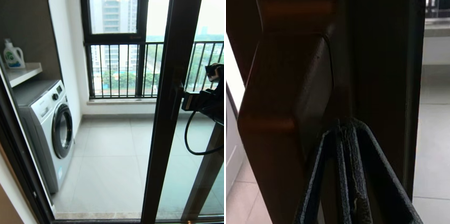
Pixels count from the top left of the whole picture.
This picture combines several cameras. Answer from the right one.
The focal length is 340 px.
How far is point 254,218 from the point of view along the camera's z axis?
4.304 ft

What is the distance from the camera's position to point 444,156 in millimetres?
1473

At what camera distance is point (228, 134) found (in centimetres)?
135.1

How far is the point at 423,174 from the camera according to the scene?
1.411m

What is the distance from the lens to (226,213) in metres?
1.342

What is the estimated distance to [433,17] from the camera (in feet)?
5.911

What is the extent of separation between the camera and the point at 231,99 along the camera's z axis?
140.9cm

